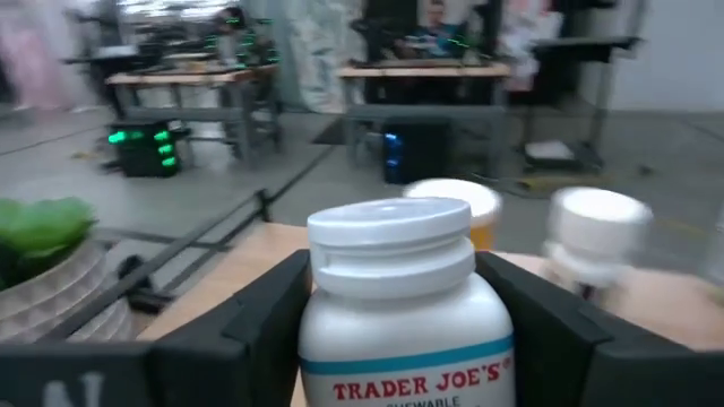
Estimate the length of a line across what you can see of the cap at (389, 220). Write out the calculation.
Real size: about 3.5 cm
Opposite edges: (308, 227), (470, 215)
Apparent size = sqrt((470 - 308)^2 + (227 - 215)^2) = 162 px
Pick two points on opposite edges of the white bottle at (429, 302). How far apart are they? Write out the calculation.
Real size: about 4.3 cm
Opposite edges: (308, 302), (502, 302)
Apparent size = 502 - 308 = 194 px
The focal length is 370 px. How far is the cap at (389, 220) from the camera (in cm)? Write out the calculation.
Depth = focal length * real size / apparent size = 370 * 3.5 / 162 = 8.0 cm
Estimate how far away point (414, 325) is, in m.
0.072
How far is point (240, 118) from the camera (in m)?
2.971
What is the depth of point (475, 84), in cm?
260.4
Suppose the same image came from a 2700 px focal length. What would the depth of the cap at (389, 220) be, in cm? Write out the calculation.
Depth = focal length * real size / apparent size = 2700 * 3.5 / 162 = 58.3 cm
